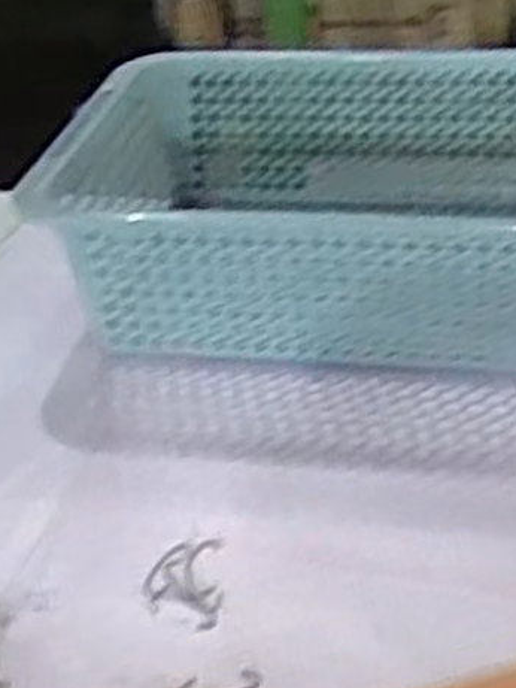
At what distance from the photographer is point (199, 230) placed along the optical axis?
680mm

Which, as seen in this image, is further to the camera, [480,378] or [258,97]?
[258,97]

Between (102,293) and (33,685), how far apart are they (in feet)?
0.880

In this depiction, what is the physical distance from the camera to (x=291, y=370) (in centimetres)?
72.8

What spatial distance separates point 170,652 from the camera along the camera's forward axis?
1.761ft

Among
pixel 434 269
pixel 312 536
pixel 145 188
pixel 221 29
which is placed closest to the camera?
pixel 312 536

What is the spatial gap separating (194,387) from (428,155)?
0.299m

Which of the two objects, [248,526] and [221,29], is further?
[221,29]

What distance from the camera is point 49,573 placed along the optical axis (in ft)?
1.920

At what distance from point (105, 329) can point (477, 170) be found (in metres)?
0.333

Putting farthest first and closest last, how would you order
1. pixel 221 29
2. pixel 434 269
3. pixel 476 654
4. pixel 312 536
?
1. pixel 221 29
2. pixel 434 269
3. pixel 312 536
4. pixel 476 654

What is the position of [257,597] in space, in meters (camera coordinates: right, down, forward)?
(0.000, 0.124, 0.565)

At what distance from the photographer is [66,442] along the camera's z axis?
26.91 inches

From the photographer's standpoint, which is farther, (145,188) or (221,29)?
(221,29)

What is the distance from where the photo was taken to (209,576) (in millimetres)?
580

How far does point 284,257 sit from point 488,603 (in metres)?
0.233

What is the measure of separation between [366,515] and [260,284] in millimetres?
159

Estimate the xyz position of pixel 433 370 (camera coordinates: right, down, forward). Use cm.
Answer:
(10.8, 1.7, 71.7)

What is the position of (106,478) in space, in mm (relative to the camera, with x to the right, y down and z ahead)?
(-85, 76, 650)

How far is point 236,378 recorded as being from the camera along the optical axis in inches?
28.59

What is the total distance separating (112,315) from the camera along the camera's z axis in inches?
28.62

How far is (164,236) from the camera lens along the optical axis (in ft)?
2.235

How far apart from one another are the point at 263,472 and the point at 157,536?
78mm
